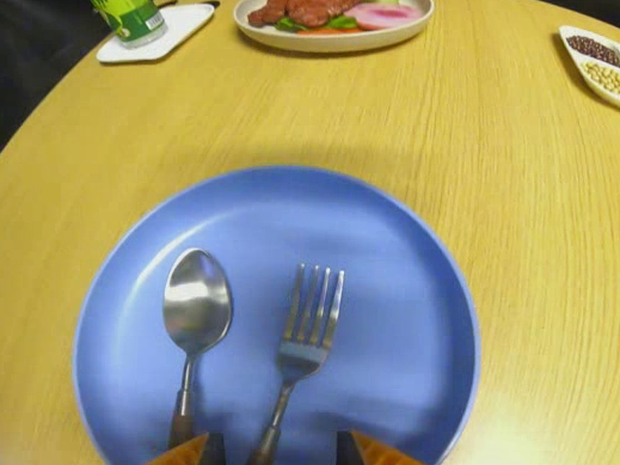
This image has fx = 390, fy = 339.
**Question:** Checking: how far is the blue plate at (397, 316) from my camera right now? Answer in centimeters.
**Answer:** 18.9

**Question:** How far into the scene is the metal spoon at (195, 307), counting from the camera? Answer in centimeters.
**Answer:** 20.0

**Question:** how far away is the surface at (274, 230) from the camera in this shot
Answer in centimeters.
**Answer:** 22.5

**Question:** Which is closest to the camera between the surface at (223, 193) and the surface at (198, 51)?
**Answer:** surface at (223, 193)

